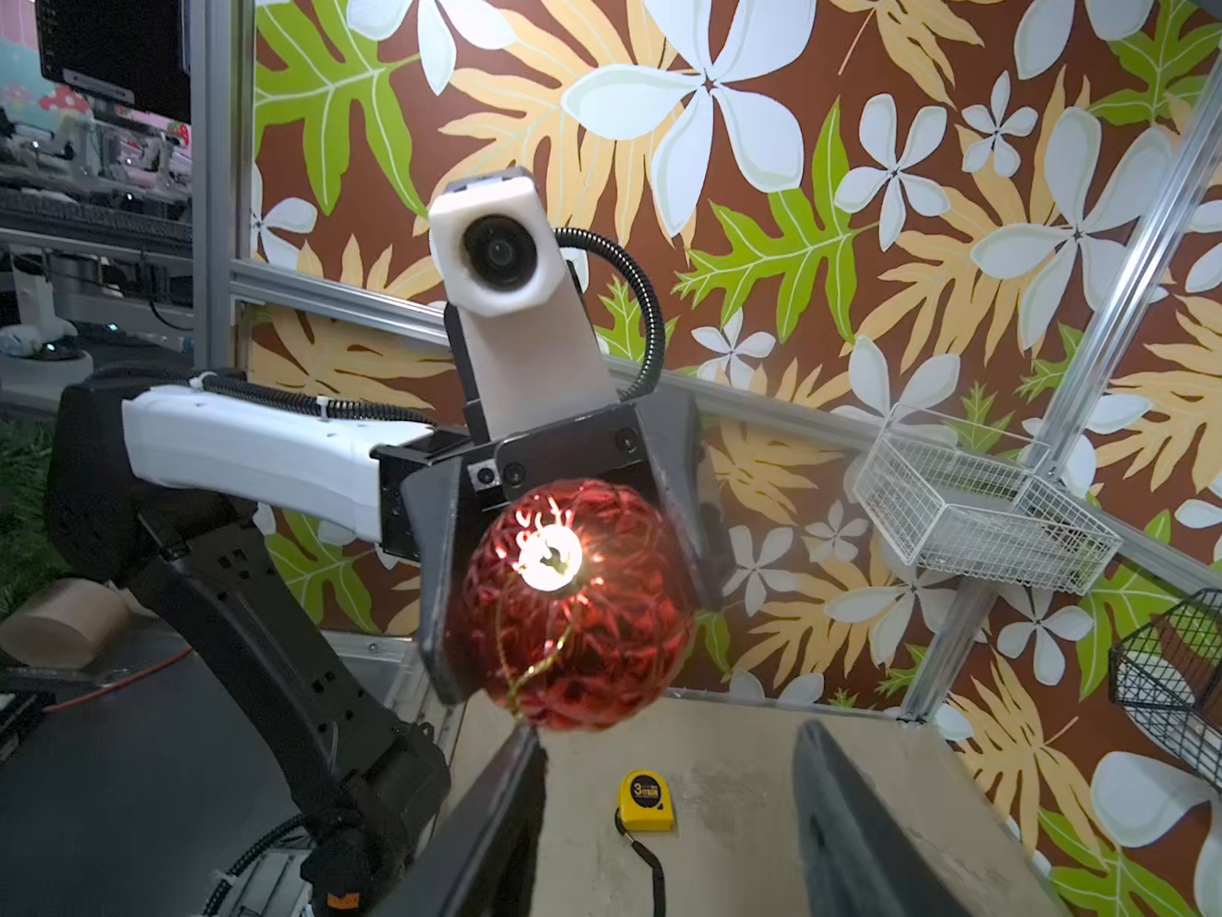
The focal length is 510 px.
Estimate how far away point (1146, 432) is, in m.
0.64
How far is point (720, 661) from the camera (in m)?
0.81
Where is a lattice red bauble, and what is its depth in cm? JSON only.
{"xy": [575, 587], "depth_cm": 10.6}
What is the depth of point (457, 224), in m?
0.14
